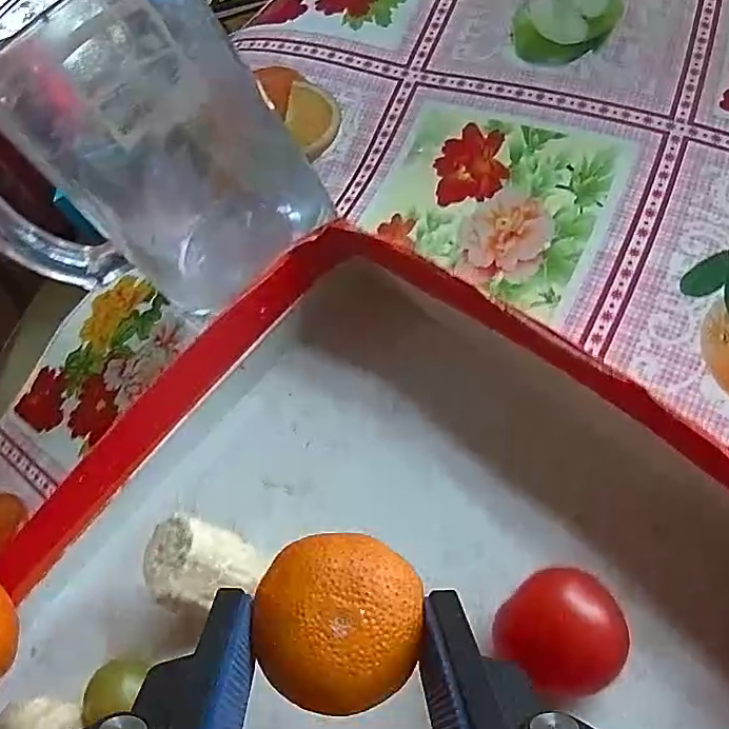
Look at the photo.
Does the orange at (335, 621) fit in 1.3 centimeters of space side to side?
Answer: nope
